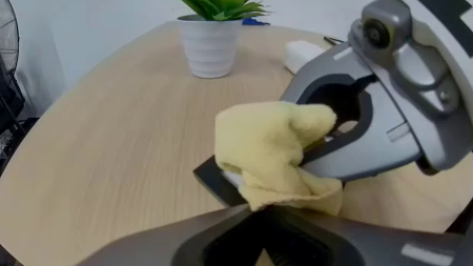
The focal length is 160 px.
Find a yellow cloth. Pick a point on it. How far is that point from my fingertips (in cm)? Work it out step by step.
Where the fingertips would meet: at (266, 202), depth ~ 11.0 cm
Yellow cloth: at (260, 139), depth ~ 7.6 cm
Ahead = object depth - fingertip depth = 7.6 - 11.0 = -3.4 cm
Right of the fingertips ~ -0.6 cm
Down from the fingertips ~ -4.9 cm
Distance = sqrt(ahead**2 + right**2 + down**2) = sqrt((-3.4)**2 + (-0.6)**2 + (-4.9)**2) = 6.0 cm
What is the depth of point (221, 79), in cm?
26.4
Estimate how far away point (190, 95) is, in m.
0.221
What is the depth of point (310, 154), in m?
0.094
